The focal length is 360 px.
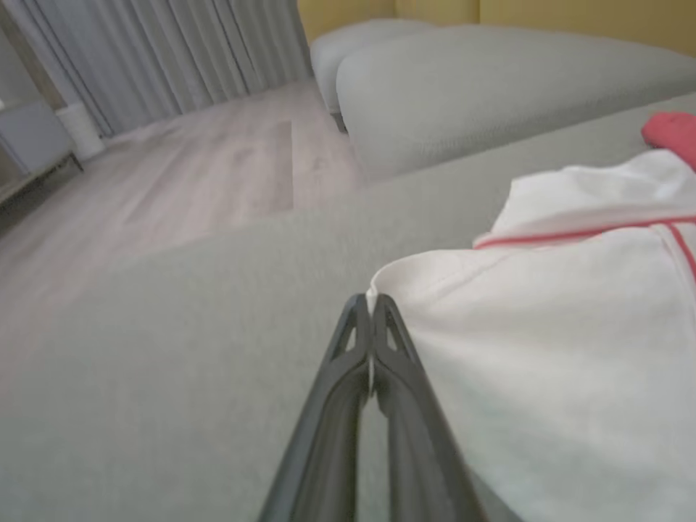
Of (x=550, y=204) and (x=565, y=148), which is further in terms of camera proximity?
(x=565, y=148)

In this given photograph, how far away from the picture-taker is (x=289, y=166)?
1.569 metres

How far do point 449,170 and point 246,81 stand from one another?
3441 millimetres

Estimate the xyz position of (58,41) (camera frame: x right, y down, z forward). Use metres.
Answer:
(-2.326, -1.765, 2.915)

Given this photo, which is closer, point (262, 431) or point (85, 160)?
point (262, 431)

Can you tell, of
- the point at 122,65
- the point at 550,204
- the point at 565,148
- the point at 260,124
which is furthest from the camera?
the point at 122,65

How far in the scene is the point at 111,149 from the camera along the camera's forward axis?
2855 millimetres

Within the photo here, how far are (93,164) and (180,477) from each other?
3.056m

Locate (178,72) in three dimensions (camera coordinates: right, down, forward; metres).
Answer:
(-1.456, -1.629, 3.158)

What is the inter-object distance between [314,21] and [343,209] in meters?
2.585

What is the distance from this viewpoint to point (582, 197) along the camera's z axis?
193mm

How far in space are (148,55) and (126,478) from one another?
3757mm

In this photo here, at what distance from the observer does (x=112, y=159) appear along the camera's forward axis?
8.345ft

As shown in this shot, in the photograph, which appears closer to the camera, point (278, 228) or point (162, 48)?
point (278, 228)

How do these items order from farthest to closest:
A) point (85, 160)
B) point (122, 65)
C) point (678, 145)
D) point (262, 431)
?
point (122, 65) > point (85, 160) > point (678, 145) > point (262, 431)

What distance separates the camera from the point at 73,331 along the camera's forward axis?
0.301m

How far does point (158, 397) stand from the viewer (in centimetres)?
20.6

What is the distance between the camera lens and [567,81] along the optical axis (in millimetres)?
533

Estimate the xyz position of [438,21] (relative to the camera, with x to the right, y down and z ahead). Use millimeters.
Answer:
(442, -1165, 1716)

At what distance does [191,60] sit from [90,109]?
1004 mm

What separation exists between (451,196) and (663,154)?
0.140 metres

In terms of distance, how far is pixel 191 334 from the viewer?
24.2 centimetres

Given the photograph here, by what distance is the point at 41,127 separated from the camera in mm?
2176
